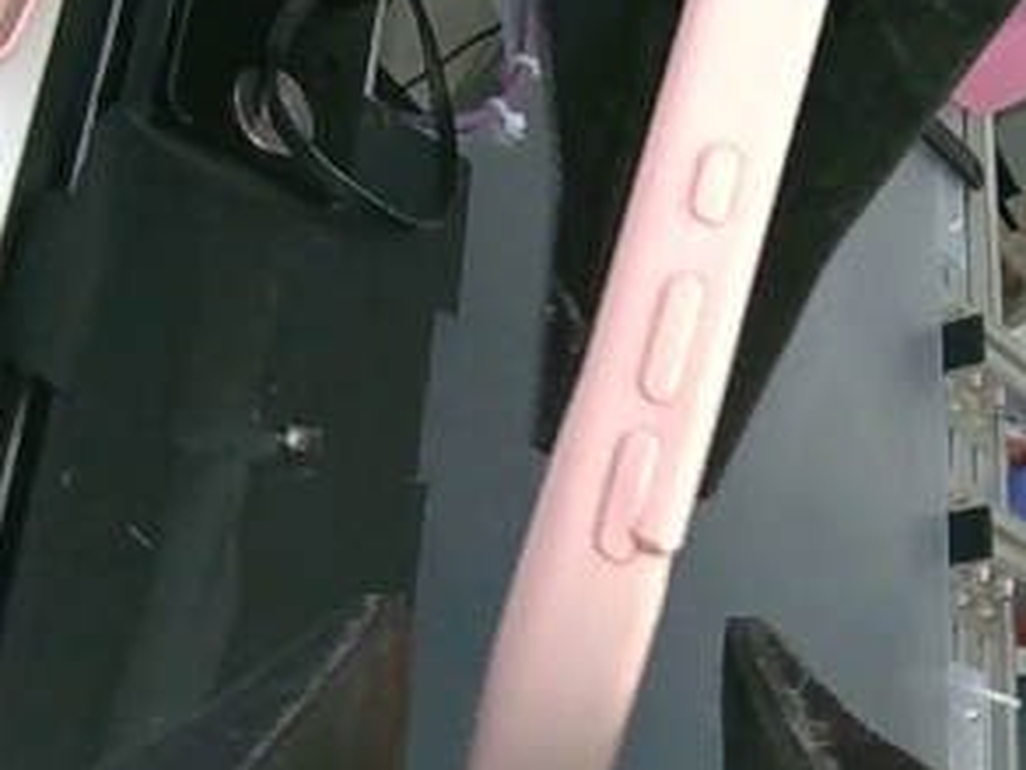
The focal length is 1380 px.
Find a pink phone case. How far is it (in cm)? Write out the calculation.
Pixel: (625, 474)
Edge pixels: (515, 571), (659, 614)
Size in pixels = sqrt((659 - 515)^2 + (614 - 571)^2) = 150 px
True size: about 1.3 cm
Distance from the camera = focal length * true size / size in pixels = 1380 * 1.3 / 150 = 12.0 cm
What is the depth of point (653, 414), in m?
0.119
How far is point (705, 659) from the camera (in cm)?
56.8
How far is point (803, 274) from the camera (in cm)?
14.9
